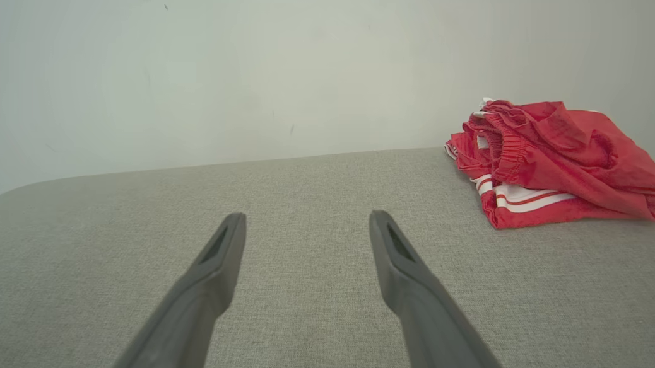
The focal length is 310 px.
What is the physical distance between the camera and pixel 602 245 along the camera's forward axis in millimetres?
250

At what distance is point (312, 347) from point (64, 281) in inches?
9.69

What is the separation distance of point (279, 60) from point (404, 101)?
0.241 m

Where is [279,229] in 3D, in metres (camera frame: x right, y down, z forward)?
(-0.048, 0.045, 0.304)

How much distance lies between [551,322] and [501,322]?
31mm

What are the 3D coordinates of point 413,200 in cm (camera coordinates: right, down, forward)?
(9.1, 1.8, 32.9)

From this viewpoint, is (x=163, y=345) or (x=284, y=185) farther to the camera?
(x=284, y=185)

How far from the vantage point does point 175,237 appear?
307 mm

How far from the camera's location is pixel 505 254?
0.250 meters

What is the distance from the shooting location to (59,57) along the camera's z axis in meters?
0.606

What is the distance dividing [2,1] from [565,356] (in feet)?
3.202

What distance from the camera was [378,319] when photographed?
0.209 meters

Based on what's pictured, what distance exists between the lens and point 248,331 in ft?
0.684

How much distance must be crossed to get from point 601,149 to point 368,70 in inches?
15.35

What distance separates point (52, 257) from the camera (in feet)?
0.982

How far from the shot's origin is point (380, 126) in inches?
24.46

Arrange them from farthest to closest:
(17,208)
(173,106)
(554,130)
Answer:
(173,106)
(17,208)
(554,130)

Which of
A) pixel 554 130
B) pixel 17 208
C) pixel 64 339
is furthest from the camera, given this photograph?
pixel 17 208

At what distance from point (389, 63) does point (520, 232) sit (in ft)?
1.311

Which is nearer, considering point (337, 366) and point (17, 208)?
point (337, 366)

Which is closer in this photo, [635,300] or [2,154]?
[635,300]

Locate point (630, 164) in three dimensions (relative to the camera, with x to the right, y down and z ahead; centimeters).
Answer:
(25.4, -1.6, 25.8)

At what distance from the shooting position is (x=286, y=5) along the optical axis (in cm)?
54.4
